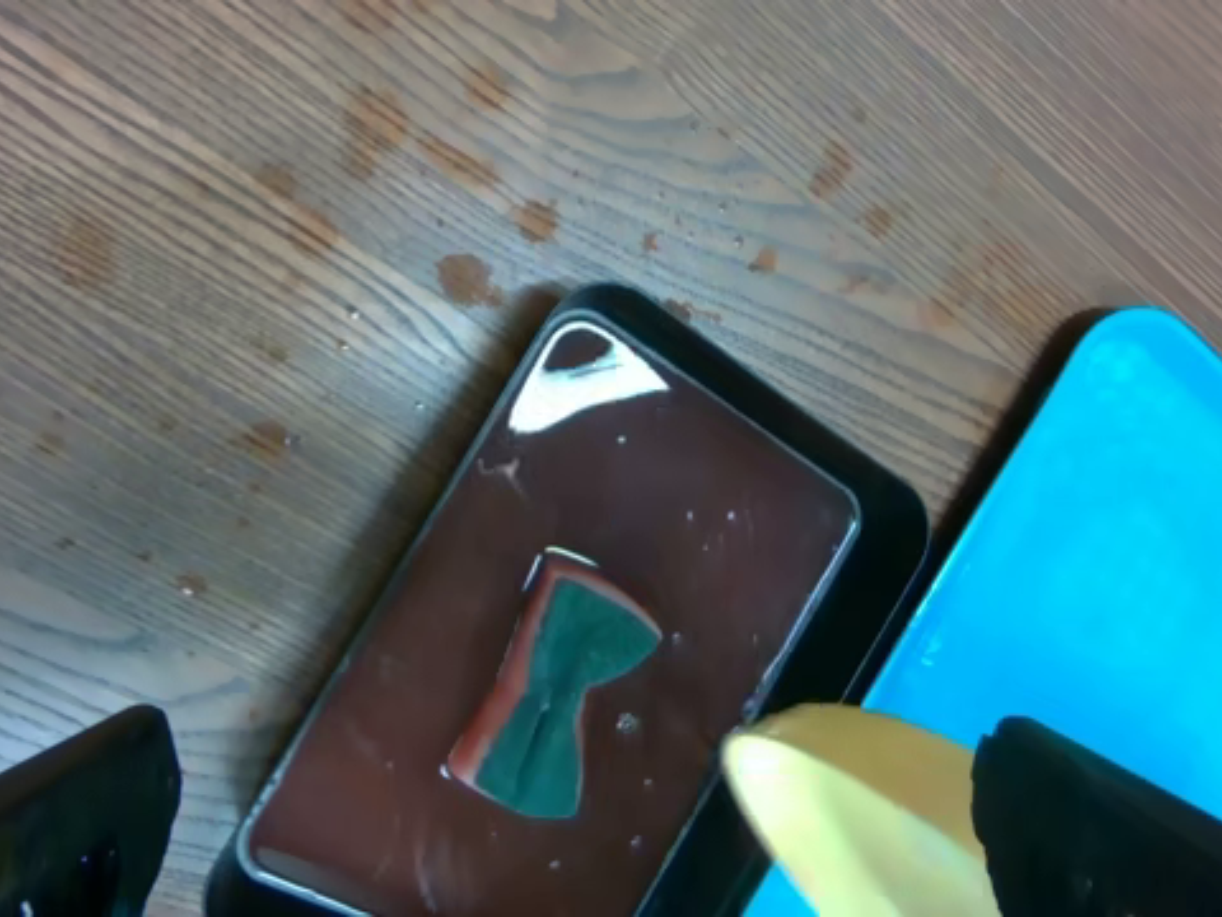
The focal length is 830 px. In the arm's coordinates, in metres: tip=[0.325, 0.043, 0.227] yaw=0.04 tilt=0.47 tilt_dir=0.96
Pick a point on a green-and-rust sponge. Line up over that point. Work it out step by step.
Green-and-rust sponge: pixel (584, 638)
Spot straight below the gripper: (397, 495)
Gap right in the picture: about 0.068 m
Gap up in the picture: about -0.055 m
Picture right, in the arm's axes = (cos(yaw), sin(yaw)) = (cos(0.04), sin(0.04)) = (0.999, 0.040)
Picture up, in the arm's axes = (-sin(yaw), cos(yaw)) = (-0.040, 0.999)
Move = gap right * picture right + gap up * picture up = 0.068 * (0.999, 0.040) + (-0.055) * (-0.040, 0.999) = (0.070, -0.052) m
Goal = tip + move = (0.325, 0.043) + (0.070, -0.052) = (0.395, -0.009) m
Distance to move = sqrt(0.070^2 + (-0.052)^2) = 0.087 m
Lined up to begin with (within 0.02 m)? 0.087 >= 0.02, so no
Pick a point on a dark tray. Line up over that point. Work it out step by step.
Dark tray: pixel (709, 877)
Spot straight below the gripper: (397, 495)
Gap right in the picture: about 0.128 m
Gap up in the picture: about -0.170 m
Picture right, in the arm's axes = (cos(yaw), sin(yaw)) = (cos(0.04), sin(0.04)) = (0.999, 0.040)
Picture up, in the arm's axes = (-sin(yaw), cos(yaw)) = (-0.040, 0.999)
Move = gap right * picture right + gap up * picture up = 0.128 * (0.999, 0.040) + (-0.170) * (-0.040, 0.999) = (0.135, -0.165) m
Goal = tip + move = (0.325, 0.043) + (0.135, -0.165) = (0.460, -0.122) m
Distance to move = sqrt(0.135^2 + (-0.165)^2) = 0.213 m
Lined up to begin with (within 0.02 m)? 0.213 >= 0.02, so no
